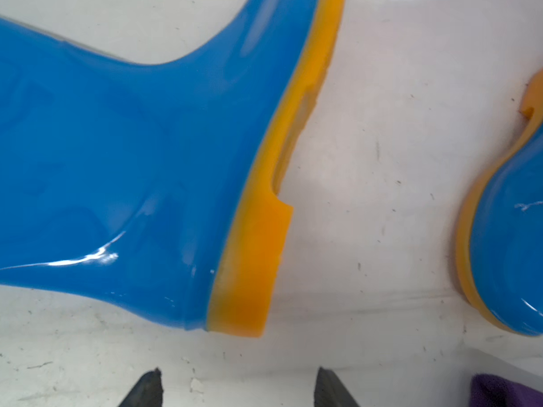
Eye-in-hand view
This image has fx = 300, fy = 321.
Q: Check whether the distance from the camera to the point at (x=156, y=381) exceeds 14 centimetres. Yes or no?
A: no
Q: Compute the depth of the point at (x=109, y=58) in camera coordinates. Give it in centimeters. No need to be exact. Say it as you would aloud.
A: twenty-one centimetres
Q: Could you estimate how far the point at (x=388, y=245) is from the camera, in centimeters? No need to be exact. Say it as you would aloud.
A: twenty-two centimetres
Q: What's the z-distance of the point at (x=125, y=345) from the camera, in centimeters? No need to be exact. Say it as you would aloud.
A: sixteen centimetres
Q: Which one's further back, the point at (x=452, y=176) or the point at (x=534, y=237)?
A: the point at (x=452, y=176)
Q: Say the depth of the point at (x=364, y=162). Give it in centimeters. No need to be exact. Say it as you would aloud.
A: twenty-four centimetres
